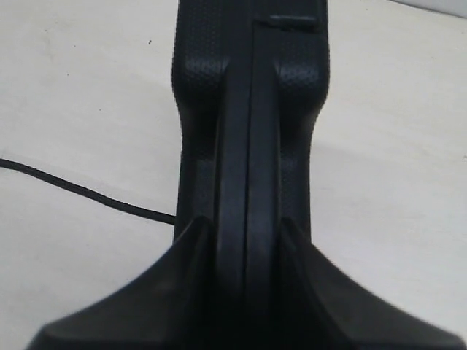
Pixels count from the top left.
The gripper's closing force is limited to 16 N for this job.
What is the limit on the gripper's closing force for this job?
16 N
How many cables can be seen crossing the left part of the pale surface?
There is one cable.
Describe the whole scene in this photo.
A dark, textured device, probably part of the gripper, fills the middle of the view and gets blurry toward the bottom. Behind it is a plain, pale surface with a few small specks. A thin dark line comes in from the left and disappears behind the device.
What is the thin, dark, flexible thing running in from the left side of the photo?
A black cable or cord
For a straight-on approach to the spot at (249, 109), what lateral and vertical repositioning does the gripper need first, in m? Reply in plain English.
0.004m right and 0.048m up.
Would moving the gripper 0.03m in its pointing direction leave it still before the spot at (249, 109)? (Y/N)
N.
